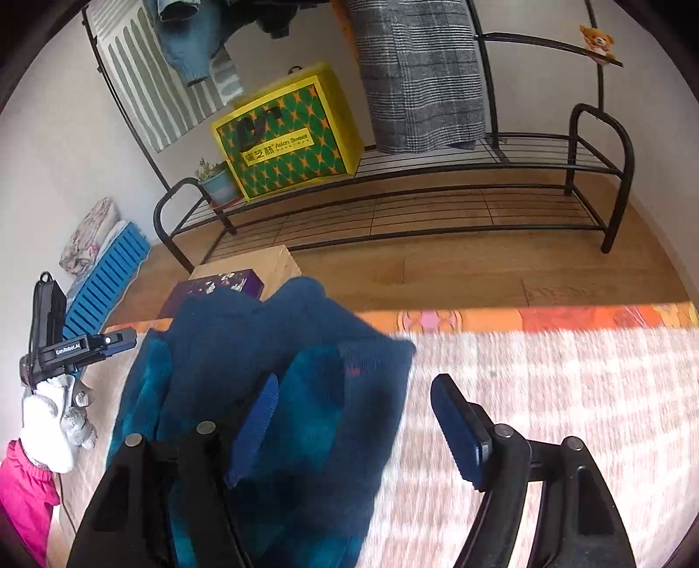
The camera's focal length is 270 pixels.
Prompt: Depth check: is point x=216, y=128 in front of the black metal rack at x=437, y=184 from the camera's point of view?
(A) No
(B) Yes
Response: B

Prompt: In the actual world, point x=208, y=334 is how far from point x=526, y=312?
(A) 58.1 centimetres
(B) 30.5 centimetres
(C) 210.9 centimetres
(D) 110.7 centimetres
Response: B

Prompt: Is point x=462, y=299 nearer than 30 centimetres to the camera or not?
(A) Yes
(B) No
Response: B

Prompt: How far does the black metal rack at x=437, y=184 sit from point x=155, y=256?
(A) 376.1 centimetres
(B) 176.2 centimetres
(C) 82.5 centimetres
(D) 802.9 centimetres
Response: B

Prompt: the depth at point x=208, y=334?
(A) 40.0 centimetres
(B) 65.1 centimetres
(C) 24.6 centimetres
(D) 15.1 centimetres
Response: C

